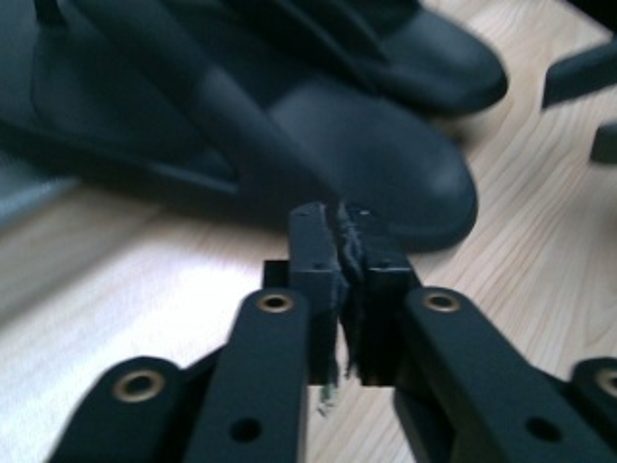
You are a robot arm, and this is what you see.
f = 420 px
By what amount is point x=434, y=153 deeper than point x=245, y=330?
16.2 cm.
Let me know whether point x=170, y=299 is farther from the camera than 7 cm.
Yes.
Please verify whether the lens is less than 30 cm from point x=124, y=172.
Yes.
Camera distance of point x=209, y=278?
18.6 cm.
